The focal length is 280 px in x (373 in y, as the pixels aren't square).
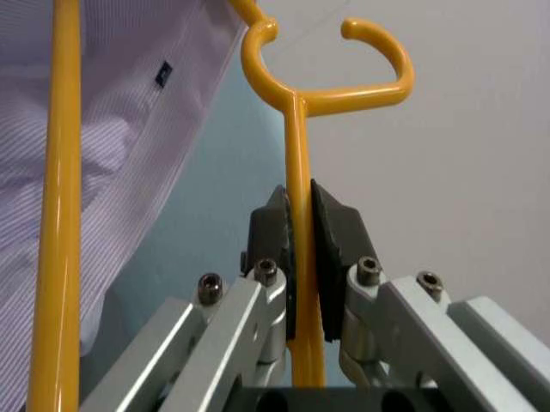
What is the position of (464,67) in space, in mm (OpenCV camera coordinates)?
(419, -229, 597)

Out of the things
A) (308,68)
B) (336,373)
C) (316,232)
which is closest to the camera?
(316,232)

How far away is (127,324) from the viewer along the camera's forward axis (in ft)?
1.536

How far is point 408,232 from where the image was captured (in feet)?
1.964

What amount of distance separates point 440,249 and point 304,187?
58.5cm

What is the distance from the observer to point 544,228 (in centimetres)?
56.5

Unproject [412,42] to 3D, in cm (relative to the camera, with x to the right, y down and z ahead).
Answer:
(31.4, -27.6, 61.3)

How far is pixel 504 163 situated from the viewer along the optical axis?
579 millimetres

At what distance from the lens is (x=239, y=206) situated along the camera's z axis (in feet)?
1.608

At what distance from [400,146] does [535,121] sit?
275 mm

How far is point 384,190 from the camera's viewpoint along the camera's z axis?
60.8cm

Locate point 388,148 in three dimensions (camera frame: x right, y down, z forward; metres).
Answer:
(0.256, -0.097, 0.611)

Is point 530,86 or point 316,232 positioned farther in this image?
point 530,86

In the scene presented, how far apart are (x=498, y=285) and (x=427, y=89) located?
342 millimetres

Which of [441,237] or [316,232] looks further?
[441,237]

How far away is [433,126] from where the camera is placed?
60.1cm

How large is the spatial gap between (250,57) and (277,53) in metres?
0.547

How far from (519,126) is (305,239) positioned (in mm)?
701

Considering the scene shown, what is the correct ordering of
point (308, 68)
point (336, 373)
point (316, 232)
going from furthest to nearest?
point (308, 68) > point (336, 373) > point (316, 232)

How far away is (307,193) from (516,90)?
0.705m

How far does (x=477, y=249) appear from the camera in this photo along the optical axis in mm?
580

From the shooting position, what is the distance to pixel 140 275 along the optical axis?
477 mm
